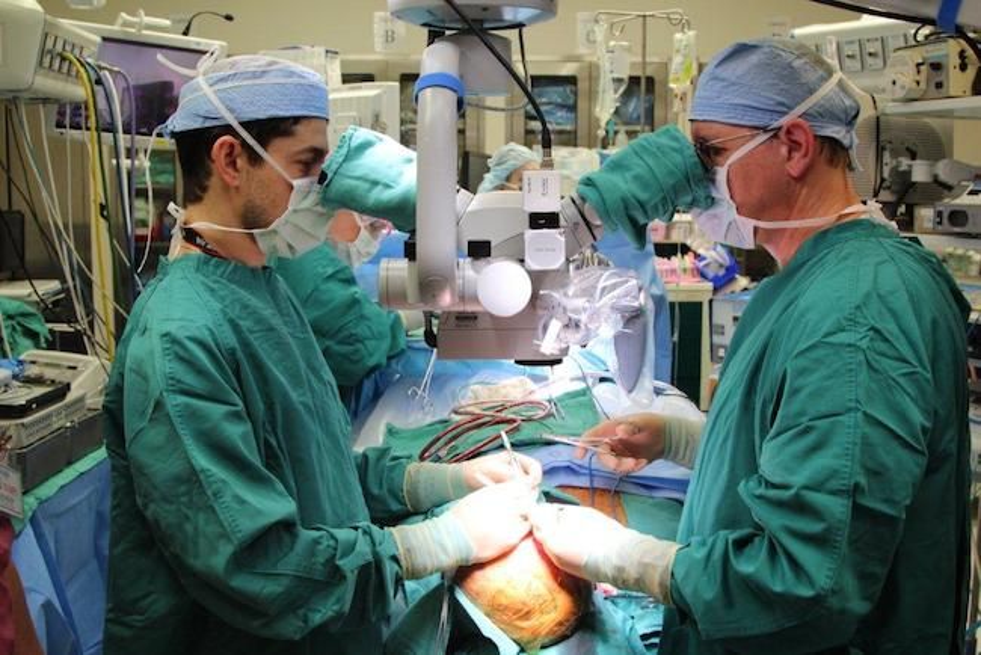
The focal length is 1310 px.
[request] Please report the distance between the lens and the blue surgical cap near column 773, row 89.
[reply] 1.66 metres.
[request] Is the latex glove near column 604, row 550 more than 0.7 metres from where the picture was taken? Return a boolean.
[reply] True
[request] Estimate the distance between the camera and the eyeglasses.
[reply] 1.74 metres.
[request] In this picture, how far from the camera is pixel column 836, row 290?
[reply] 1.55 metres.
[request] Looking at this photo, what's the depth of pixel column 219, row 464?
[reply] 1.53 metres.
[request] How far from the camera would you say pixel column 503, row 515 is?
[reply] 1.84 metres.
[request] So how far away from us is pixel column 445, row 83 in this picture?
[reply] 1.66 metres.
